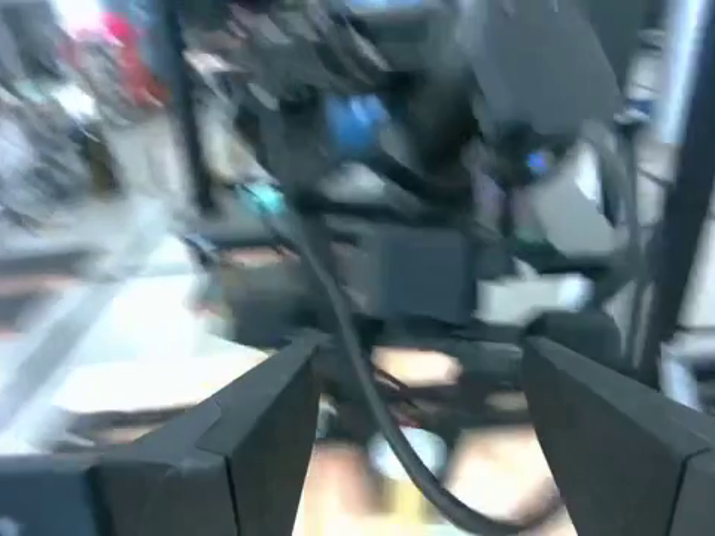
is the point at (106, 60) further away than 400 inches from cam No
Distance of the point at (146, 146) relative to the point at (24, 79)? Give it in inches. 42.3 inches
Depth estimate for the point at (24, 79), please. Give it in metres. 3.958 metres
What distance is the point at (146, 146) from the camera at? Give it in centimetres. 477.7 centimetres
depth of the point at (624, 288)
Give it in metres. 0.484 metres
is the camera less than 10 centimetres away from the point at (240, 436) Yes
